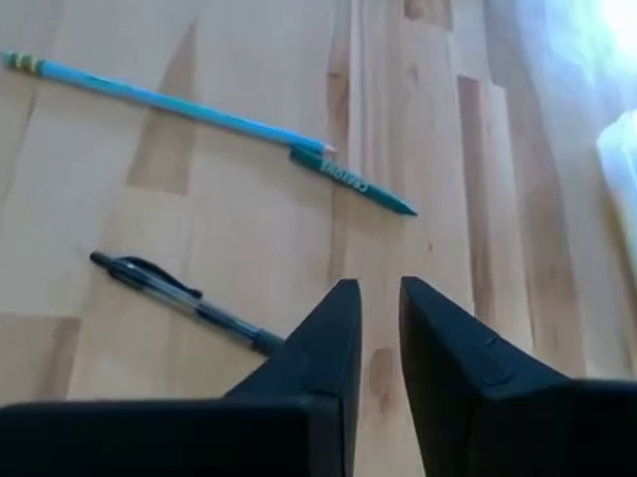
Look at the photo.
From the camera's view, to sweep the black pen located at x=185, y=298 away from the gripper, do you sweep to the left?
yes
In a NumPy image array indexed as img[row, col] with row 0 at the top, is the row index of the black pen located at x=185, y=298 smaller than that of the teal pencil located at x=207, y=112?
no
To push the black pen located at x=185, y=298 off the farther of the photo's left and right edges, which side of it do I poke, left or right?
left
